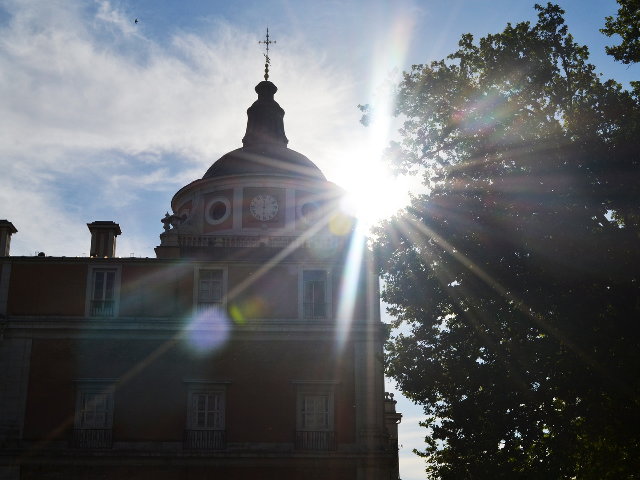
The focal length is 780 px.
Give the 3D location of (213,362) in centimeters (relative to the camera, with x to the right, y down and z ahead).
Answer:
(-343, 393, 2511)

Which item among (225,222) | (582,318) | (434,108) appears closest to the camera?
(582,318)

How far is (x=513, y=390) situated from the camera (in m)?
19.9

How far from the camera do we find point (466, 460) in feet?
66.8

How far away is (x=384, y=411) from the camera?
25.2m

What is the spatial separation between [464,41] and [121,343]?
1421 cm

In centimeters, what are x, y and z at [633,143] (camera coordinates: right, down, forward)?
(750, -231, 1885)

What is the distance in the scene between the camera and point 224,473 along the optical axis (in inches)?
932

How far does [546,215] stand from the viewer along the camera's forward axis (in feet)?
64.4

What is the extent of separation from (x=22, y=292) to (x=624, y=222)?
18.4m

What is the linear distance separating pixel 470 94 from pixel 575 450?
33.2 feet

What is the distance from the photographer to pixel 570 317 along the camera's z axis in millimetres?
18957

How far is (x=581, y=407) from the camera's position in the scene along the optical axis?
19.4m

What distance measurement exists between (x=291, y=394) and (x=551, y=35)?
13.3 meters

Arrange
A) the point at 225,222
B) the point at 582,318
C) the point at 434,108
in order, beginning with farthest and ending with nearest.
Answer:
the point at 225,222, the point at 434,108, the point at 582,318

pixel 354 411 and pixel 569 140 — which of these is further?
pixel 354 411

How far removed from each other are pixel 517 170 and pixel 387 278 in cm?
467

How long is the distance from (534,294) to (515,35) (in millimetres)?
7510

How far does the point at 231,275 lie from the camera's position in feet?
86.1

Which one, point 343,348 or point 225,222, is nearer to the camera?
point 343,348

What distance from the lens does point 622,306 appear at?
61.6 feet

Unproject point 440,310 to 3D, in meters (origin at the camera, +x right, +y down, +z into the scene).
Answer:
(3.34, 1.95, 21.72)

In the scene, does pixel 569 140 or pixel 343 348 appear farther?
pixel 343 348
